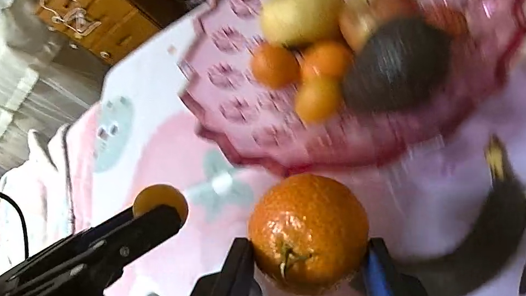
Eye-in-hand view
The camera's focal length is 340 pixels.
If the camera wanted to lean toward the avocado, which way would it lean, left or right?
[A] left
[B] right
[B]
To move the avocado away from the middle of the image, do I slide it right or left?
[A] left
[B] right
[B]
